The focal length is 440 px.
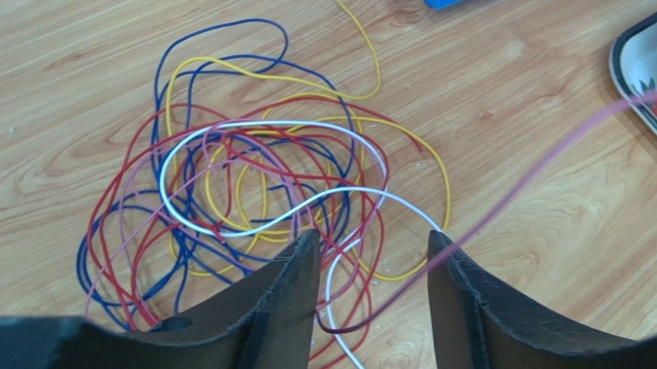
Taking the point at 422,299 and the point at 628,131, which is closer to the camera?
the point at 422,299

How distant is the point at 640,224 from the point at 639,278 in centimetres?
3.7

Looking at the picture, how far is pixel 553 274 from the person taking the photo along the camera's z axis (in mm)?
264

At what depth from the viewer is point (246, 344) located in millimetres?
65

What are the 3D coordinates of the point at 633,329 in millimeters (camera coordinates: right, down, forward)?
(189, 90, 252)

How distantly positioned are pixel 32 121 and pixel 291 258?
0.841 ft

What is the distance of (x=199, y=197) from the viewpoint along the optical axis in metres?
0.28

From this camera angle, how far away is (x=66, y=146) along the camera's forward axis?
0.948ft

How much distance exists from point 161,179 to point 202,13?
13.2cm

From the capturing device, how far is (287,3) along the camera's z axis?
331 mm

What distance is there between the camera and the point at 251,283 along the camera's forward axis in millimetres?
99

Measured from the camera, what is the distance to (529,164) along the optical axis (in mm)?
290

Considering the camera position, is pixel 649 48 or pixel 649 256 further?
pixel 649 48

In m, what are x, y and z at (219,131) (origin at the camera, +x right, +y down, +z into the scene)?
(-0.068, -0.033, 0.287)

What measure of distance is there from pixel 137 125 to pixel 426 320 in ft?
0.71

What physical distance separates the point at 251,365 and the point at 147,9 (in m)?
0.32

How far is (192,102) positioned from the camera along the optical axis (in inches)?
11.81

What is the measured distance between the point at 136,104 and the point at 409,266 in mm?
204

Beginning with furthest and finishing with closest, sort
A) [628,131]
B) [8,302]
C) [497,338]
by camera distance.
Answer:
[628,131] > [8,302] > [497,338]

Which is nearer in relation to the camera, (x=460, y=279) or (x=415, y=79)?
(x=460, y=279)

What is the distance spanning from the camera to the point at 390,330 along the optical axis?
252 millimetres

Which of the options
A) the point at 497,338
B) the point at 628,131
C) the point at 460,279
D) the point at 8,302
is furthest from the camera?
the point at 628,131

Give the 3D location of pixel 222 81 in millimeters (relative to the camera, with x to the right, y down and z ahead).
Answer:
(-70, -69, 307)
